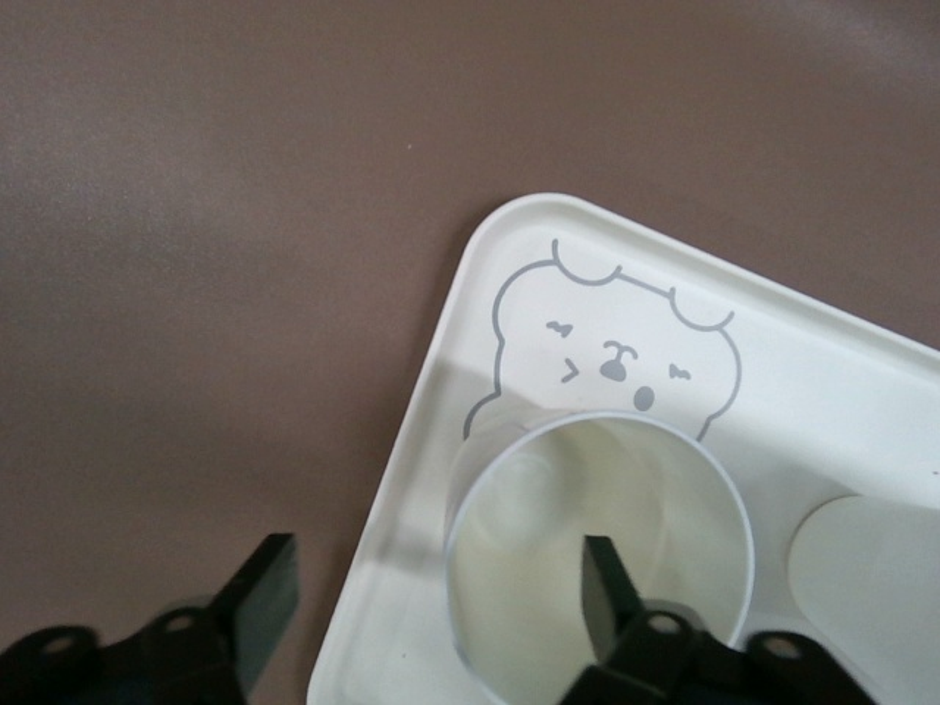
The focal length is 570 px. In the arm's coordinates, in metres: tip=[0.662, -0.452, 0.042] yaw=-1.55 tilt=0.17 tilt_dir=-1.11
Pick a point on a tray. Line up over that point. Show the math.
Tray: pixel (814, 403)
Spot straight below the gripper: (438, 574)
Error right in the image: about 0.157 m
Error up in the image: about 0.040 m
Image right, in the arm's axes = (cos(yaw), sin(yaw)) = (cos(-1.55), sin(-1.55)) = (0.021, -1.000)
Image up, in the arm's axes = (-sin(yaw), cos(yaw)) = (1.000, 0.021)
Move = error right * image right + error up * image up = 0.157 * (0.021, -1.000) + 0.040 * (1.000, 0.021) = (0.043, -0.156) m
New position = tip + move = (0.662, -0.452) + (0.043, -0.156) = (0.705, -0.608) m
Length of the move = sqrt(0.043^2 + (-0.156)^2) = 0.162 m
Lined up before moving (within 0.02 m)? 0.162 >= 0.02, so no
